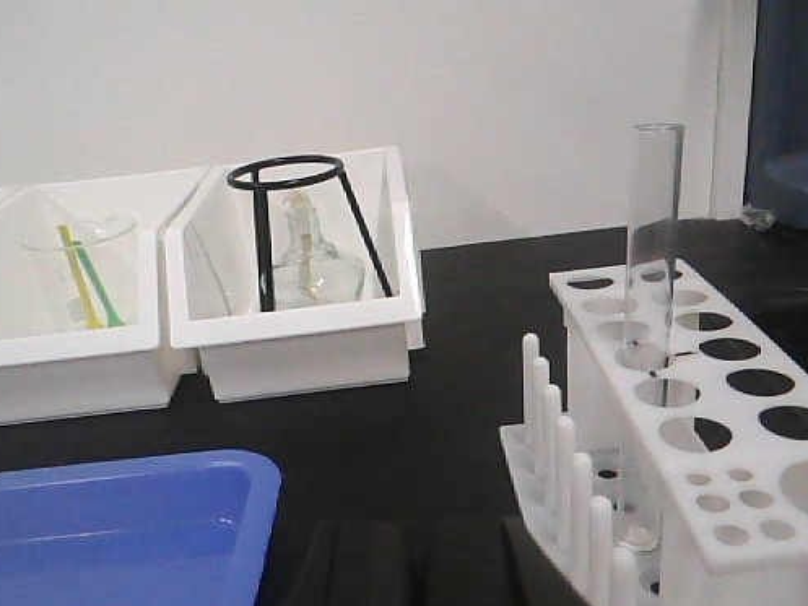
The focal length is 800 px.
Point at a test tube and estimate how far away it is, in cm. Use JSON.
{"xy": [657, 142], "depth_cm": 27.9}
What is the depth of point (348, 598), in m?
0.091
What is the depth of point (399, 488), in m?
0.424
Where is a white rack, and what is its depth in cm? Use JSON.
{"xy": [704, 494], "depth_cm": 23.7}
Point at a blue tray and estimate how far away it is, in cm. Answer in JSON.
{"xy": [77, 600], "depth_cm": 37.3}
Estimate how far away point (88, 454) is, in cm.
49.2
